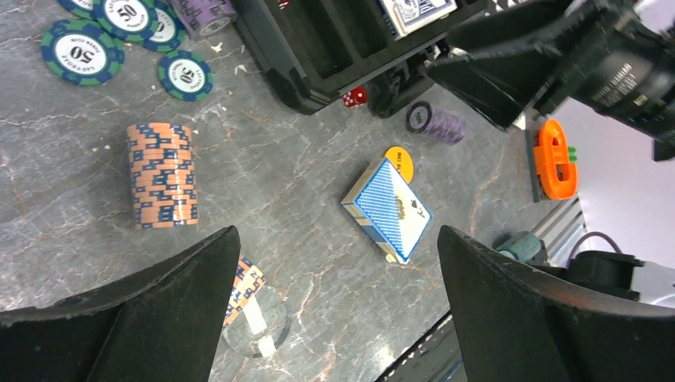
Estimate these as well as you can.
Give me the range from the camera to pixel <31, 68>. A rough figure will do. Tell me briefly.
From the viewpoint of this photo, pixel <31, 68> is 215mm away.

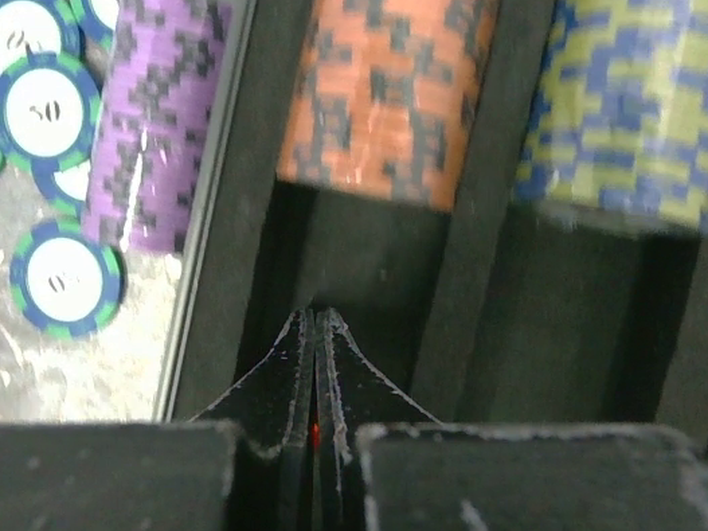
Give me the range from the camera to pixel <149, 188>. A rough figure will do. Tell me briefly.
From the viewpoint of this photo, pixel <149, 188> is 147mm away.

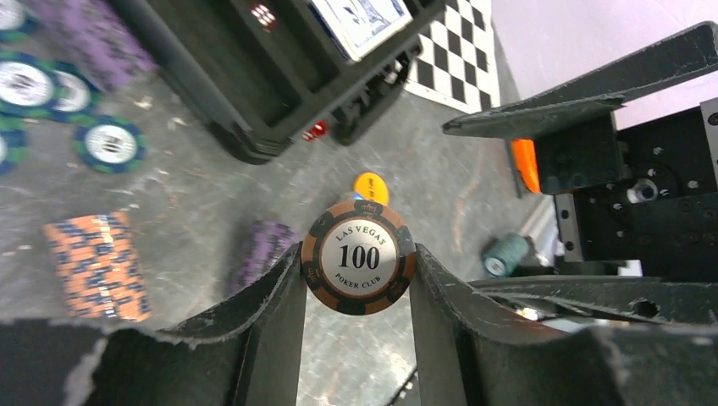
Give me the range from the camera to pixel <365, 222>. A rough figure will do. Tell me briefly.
From the viewpoint of this photo, pixel <365, 222> is 124mm away.

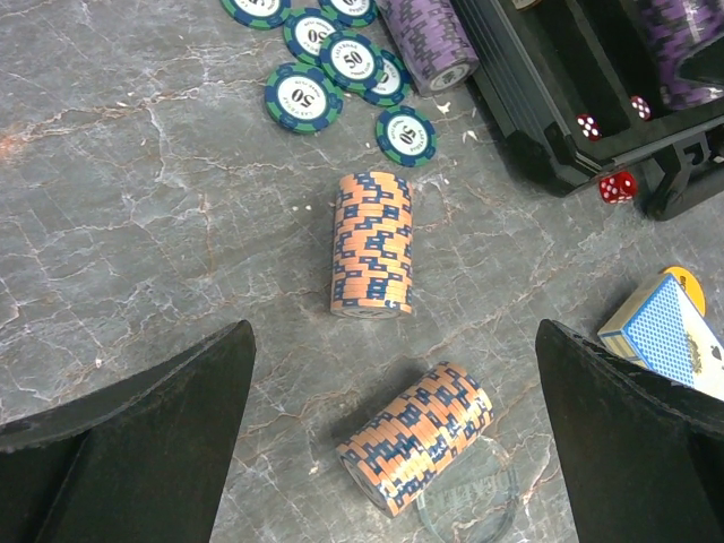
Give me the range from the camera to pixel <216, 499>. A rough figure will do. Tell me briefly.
From the viewpoint of this photo, pixel <216, 499> is 121mm away.

